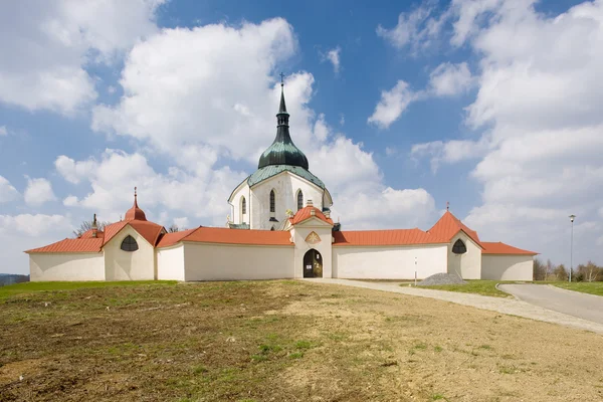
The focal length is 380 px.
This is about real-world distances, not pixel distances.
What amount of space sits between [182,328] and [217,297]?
7476mm

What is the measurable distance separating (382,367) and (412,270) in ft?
85.4

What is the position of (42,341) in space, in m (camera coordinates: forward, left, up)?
(8.96, 6.14, -3.33)

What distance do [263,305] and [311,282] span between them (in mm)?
10283

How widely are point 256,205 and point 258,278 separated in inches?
401

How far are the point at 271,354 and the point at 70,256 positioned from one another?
30086mm

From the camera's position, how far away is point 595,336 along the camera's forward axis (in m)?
9.31

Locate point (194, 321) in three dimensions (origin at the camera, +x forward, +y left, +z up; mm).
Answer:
(11398, 3232, -3627)

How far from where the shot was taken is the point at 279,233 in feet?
107

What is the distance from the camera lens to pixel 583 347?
8.05 metres

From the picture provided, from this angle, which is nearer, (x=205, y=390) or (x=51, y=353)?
(x=205, y=390)

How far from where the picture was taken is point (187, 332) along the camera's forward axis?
382 inches

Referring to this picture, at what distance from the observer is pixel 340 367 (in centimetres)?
664

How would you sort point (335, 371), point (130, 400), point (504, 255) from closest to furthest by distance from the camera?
point (130, 400) → point (335, 371) → point (504, 255)

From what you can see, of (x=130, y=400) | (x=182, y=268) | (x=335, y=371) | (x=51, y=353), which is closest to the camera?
(x=130, y=400)

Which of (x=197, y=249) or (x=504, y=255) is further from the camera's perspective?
(x=504, y=255)

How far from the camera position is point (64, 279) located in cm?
3102

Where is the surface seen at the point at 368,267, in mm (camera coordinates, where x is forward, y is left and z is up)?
(31734, -5619, -5619)

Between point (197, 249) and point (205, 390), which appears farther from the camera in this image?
point (197, 249)

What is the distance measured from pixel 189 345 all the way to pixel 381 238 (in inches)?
1013

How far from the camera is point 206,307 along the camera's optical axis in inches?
576

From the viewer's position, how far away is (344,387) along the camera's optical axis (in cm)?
571

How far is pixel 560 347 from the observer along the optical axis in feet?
26.1
